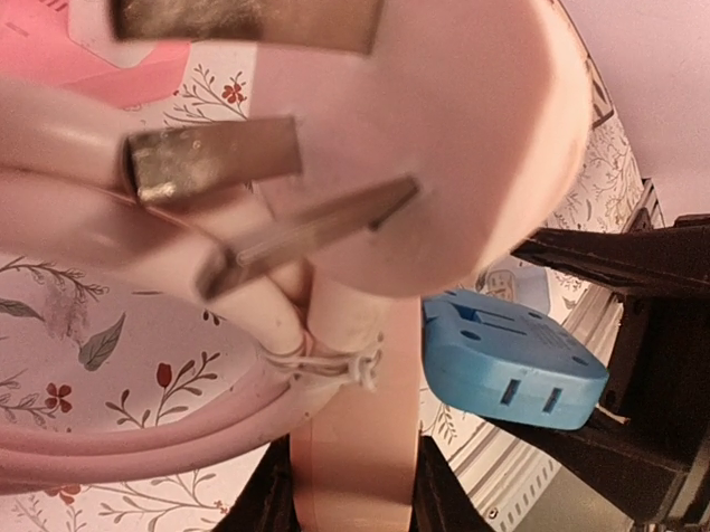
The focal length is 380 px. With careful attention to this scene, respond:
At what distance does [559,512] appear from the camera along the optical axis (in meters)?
0.299

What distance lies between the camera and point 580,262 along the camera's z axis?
98mm

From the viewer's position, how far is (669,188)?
51.2 cm

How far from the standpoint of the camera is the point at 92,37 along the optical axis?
109 millimetres

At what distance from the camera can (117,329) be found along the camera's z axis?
0.149 m

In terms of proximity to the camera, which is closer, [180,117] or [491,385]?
[491,385]

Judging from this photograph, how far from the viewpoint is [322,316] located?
0.212ft

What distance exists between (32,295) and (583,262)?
0.214m

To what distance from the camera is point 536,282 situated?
0.252 m

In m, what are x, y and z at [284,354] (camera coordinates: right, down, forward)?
(-0.013, 0.017, 0.069)

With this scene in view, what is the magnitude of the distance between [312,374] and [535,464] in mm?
311

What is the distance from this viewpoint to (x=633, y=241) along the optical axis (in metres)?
0.088

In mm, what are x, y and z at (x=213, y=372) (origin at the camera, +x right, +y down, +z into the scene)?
(-68, 51, 169)

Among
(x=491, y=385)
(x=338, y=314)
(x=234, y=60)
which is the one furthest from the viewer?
(x=234, y=60)

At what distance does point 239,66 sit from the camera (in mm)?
188

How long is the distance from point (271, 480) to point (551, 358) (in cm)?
7.6

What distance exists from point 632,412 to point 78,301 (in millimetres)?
235

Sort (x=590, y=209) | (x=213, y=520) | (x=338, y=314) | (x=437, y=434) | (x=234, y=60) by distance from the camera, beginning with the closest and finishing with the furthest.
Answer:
(x=338, y=314)
(x=213, y=520)
(x=234, y=60)
(x=437, y=434)
(x=590, y=209)

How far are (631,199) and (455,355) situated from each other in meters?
0.541

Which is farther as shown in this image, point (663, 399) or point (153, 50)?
point (153, 50)

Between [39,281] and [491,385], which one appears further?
[39,281]

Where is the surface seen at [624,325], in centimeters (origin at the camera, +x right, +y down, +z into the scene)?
(11.2, 2.5, 13.1)

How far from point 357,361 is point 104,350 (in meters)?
0.136
